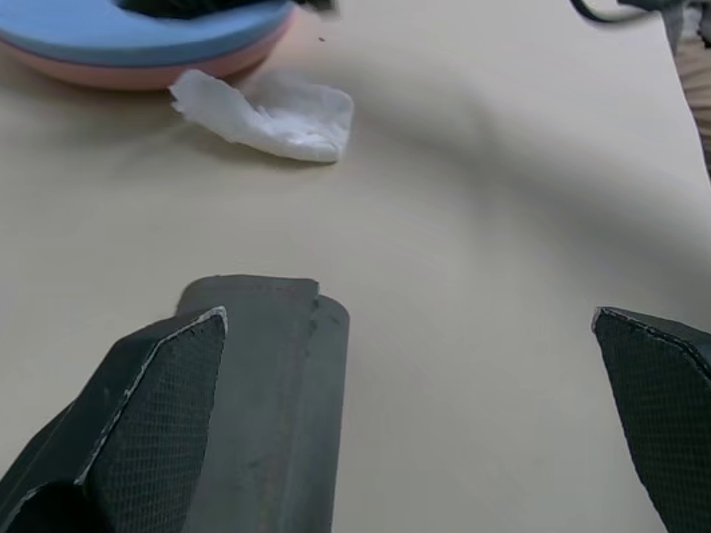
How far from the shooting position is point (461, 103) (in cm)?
33.7

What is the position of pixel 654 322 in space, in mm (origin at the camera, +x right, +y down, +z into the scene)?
(50, 9, 87)

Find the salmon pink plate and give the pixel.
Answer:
[135, 71]

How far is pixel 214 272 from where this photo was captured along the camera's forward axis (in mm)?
234

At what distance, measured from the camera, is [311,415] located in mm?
166

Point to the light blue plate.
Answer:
[109,16]

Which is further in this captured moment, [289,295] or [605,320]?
[289,295]

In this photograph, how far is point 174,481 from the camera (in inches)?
2.90

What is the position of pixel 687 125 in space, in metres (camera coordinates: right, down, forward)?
(0.220, -0.094, 0.346)

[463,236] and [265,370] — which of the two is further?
[463,236]

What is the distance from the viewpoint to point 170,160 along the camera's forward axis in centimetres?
28.1

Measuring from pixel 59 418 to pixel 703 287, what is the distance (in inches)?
11.02

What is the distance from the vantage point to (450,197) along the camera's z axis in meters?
0.279

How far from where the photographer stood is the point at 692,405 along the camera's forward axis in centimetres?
7.0

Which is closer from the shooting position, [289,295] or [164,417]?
[164,417]

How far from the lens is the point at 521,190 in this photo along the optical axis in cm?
28.7

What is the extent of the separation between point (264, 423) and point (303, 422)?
12mm

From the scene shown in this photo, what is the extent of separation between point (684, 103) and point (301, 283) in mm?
324

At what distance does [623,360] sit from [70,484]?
8.5 cm
